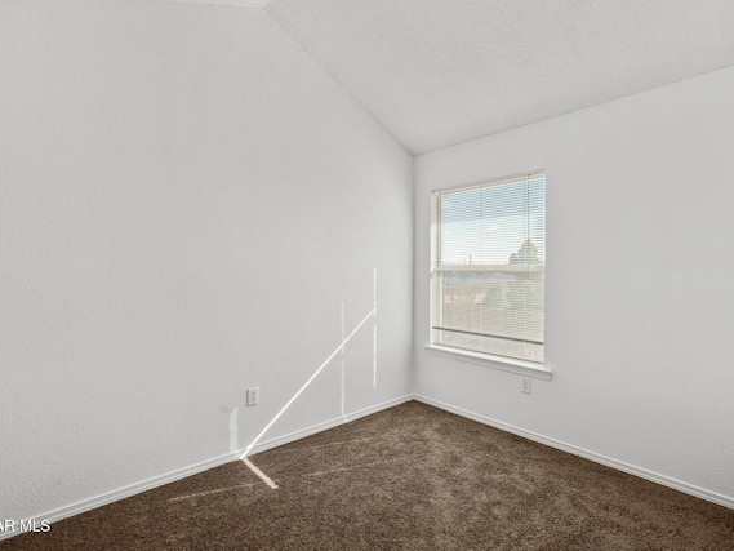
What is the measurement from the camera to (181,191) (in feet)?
7.80

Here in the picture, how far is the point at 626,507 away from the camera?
2053 mm

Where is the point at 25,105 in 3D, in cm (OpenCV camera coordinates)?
(-159, -79, 191)

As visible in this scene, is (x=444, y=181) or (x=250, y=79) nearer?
(x=250, y=79)

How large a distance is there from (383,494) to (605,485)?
1245 millimetres

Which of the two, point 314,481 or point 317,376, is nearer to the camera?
point 314,481

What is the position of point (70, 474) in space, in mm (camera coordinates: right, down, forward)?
(-1466, 983, 2038)

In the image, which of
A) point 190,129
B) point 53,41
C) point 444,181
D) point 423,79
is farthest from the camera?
point 444,181

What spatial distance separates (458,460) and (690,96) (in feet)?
8.14

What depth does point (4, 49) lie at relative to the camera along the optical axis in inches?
73.6

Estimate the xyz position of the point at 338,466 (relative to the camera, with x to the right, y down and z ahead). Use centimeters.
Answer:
(-17, 118, 252)

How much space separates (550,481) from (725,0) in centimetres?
254

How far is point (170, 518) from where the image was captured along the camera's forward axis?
2.00 metres

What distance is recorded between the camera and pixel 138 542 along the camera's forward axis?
1.82m

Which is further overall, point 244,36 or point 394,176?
point 394,176

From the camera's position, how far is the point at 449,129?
10.6ft

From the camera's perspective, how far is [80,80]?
206 centimetres

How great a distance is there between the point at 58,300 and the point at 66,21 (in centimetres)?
136

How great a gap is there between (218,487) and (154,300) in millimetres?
1102

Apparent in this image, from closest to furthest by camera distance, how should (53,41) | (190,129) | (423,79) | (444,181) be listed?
(53,41), (190,129), (423,79), (444,181)

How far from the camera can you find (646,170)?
2330mm

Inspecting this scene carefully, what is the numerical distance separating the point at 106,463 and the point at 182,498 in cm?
43

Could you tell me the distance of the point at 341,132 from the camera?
10.4 ft
